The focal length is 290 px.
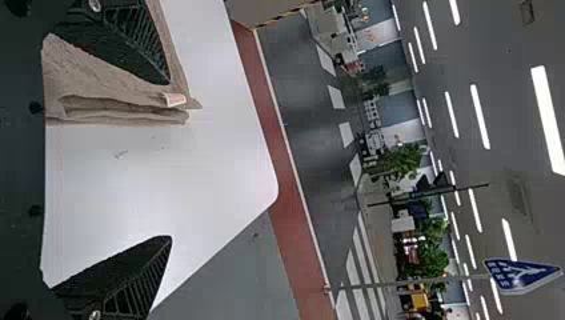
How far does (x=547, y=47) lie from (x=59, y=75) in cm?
413.1

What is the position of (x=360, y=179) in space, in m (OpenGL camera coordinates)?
(1.934, -0.540, -7.613)

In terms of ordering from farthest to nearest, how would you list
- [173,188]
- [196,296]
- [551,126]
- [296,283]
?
[551,126] → [296,283] → [196,296] → [173,188]

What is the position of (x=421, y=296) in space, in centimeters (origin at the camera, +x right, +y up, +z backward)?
(377.6, -386.1, -803.7)

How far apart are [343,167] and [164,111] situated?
18.674 ft

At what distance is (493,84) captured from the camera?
14.969 ft

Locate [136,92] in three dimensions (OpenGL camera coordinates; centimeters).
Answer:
(-15.2, 6.7, -29.2)

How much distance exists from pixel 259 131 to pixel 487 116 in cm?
600.4

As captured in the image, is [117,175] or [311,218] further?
[311,218]

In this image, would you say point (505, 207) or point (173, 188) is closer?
point (173, 188)

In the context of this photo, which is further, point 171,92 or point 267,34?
point 267,34

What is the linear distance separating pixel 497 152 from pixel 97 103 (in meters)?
6.32

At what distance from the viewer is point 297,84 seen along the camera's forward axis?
425.0cm

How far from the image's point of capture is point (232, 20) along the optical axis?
101.77 inches

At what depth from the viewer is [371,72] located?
12.54 metres

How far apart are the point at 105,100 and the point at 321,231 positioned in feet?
11.41

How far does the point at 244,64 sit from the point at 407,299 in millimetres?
8222

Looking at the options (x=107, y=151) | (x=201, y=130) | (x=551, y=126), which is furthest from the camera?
(x=551, y=126)

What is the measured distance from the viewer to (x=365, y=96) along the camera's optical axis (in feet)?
42.18

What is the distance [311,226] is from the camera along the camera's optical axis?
326.3 centimetres

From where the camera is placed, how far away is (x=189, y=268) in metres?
0.31

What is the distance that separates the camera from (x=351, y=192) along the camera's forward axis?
6026mm

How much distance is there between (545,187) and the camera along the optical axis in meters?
3.77
